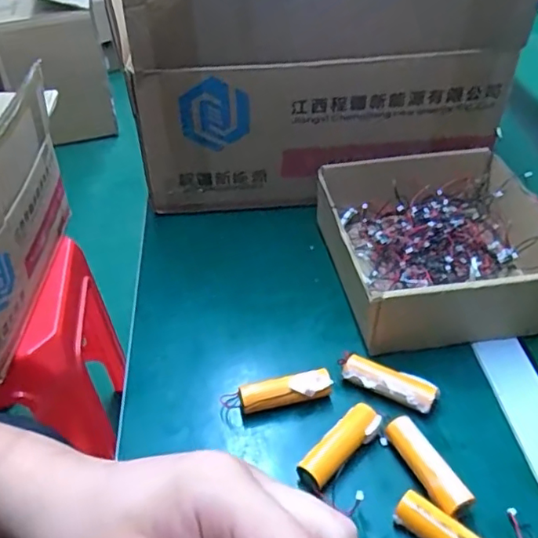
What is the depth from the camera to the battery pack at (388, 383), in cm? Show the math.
Edges: (338, 360), (434, 402)
Actual size parallel to the image plane ≈ 8.2 cm
Size in pixels = √((434 − 338)² + (402 − 360)²) = 105 px
Focal length ≈ 560 px
Depth = focal length × actual size ÷ size in pixels = 560 × 8.2 ÷ 105 = 43.7 cm
